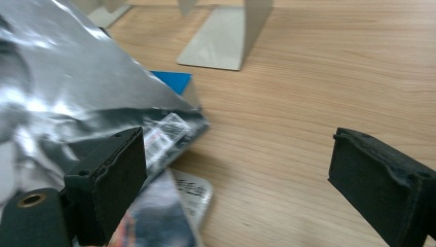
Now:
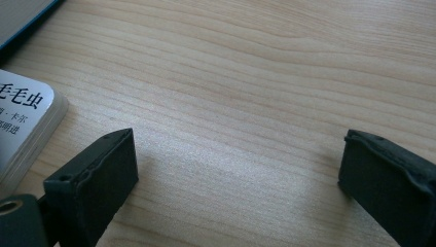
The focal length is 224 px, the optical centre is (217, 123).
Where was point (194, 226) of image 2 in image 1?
out of view
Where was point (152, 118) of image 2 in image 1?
[276, 202]
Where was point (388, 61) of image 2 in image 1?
out of view
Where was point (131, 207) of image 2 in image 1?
out of view
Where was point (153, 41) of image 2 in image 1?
[265, 142]
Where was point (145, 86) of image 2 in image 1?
[266, 177]
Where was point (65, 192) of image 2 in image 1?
on the gripper
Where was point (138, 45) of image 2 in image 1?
[254, 145]
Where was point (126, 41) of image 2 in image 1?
[246, 142]
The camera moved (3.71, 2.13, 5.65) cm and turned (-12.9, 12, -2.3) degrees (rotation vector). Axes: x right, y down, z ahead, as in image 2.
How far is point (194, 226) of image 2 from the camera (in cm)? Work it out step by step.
Match in image 1: out of view, so can't triangulate
Estimated depth: about 9.1 cm
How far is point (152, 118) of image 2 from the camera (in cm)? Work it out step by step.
Match in image 1: (276, 202)
Lens distortion: small
Corrected for the turn = (276, 202) rotated by (12.9, -12, 2.3) degrees = (224, 148)
Disparity in x = 224 - 152 = 72 px
Pixels from centre = 224 - 217 = 7 px
Depth = (focal length * move right - pixels from centre * move ahead) / disparity = (224 * 3.71 - 7 * 5.65) / 72 = (831.04 - 39.55) / 72 = 791.49 / 72 = 11.0 cm
